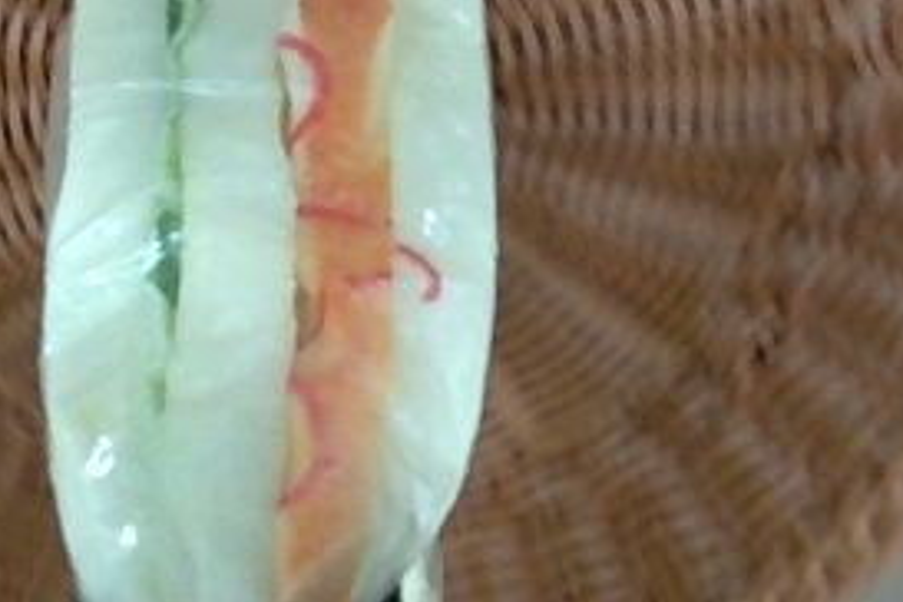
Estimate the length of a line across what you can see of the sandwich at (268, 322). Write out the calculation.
Actual size: about 4.5 cm
Edges: (44, 322), (491, 322)
Apparent size = 491 - 44 = 447 px
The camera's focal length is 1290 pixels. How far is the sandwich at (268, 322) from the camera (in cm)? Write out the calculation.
Depth = focal length * actual size / apparent size = 1290 * 4.5 / 447 = 13.0 cm
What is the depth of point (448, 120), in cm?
13.6
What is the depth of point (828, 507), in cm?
25.4
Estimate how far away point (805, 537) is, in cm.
25.6
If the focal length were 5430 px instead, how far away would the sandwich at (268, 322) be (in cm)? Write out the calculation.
Depth = focal length * actual size / apparent size = 5430 * 4.5 / 447 = 54.7 cm
